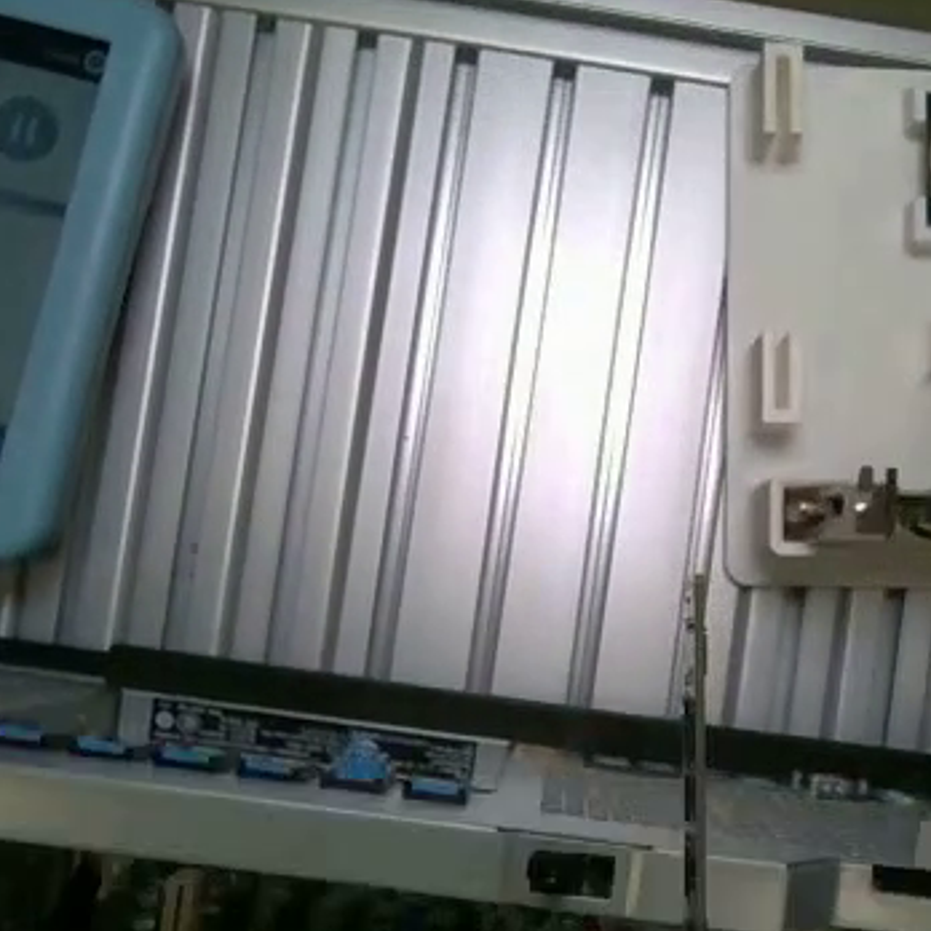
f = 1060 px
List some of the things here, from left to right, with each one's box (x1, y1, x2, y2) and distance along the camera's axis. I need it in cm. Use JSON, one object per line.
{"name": "black plastic part", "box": [67, 736, 150, 762], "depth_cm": 25.4}
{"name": "black plastic part", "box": [150, 744, 230, 773], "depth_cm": 25.9}
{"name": "black plastic part", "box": [235, 754, 310, 784], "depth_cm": 25.7}
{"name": "black plastic part", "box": [404, 776, 468, 805], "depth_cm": 26.6}
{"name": "black plastic part", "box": [527, 851, 615, 899], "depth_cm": 24.0}

